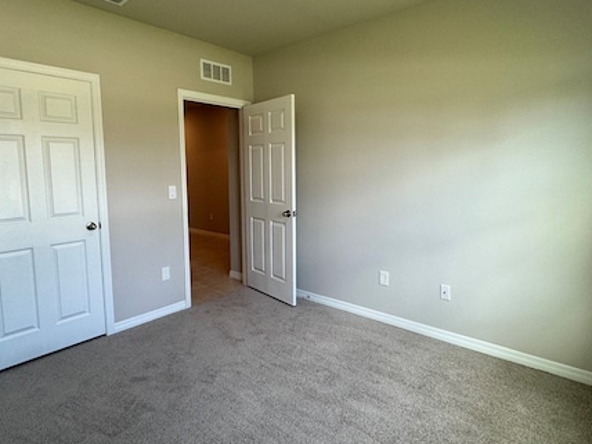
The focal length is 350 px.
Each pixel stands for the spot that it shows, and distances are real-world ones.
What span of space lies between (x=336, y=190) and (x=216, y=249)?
10.3 feet

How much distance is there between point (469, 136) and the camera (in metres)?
2.54

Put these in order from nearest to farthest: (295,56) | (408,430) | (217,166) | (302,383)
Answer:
(408,430) < (302,383) < (295,56) < (217,166)

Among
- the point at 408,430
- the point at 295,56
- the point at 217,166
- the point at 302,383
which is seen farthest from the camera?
the point at 217,166

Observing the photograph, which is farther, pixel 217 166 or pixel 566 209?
pixel 217 166

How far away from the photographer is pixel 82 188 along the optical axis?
8.23 ft

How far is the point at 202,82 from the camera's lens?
324 cm

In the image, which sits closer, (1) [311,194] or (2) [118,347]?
(2) [118,347]

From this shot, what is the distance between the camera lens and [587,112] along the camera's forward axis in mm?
2129

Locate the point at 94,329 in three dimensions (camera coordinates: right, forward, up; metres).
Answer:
(-1.62, 2.71, -0.85)

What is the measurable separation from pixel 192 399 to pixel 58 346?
125 centimetres

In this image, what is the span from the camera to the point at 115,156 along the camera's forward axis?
2.69 metres

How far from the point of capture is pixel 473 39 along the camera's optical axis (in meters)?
2.43

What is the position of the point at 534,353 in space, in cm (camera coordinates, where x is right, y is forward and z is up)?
(159, 250, -87)

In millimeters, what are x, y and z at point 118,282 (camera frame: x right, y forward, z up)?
(-1496, 2828, -501)

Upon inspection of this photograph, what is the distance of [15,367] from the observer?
2.32m

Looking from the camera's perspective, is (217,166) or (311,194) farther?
(217,166)

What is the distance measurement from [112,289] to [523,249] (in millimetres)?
3077

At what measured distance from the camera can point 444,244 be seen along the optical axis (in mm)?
2749

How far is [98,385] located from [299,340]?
1411 mm

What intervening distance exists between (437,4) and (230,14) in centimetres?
156

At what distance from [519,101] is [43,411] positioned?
3.45m

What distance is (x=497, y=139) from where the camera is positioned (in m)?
2.43
